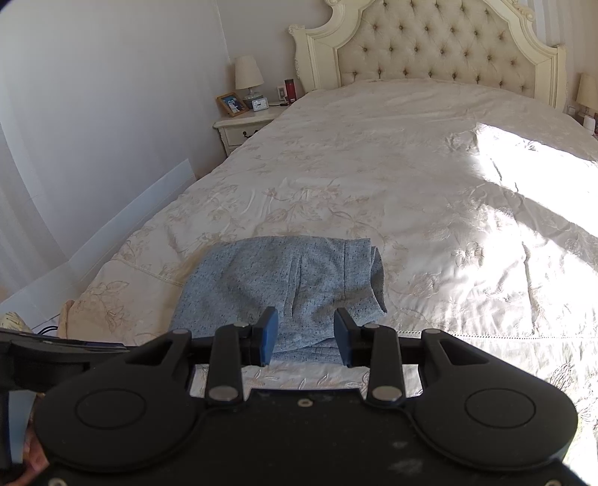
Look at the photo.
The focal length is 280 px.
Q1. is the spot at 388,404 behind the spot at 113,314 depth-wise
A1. no

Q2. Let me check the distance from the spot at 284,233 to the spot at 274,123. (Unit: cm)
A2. 80.7 centimeters

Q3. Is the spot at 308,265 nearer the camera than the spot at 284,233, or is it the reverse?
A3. the spot at 308,265

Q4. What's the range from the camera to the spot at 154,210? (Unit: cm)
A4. 137.6 centimeters

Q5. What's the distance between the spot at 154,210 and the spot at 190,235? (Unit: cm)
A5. 100.6 centimeters

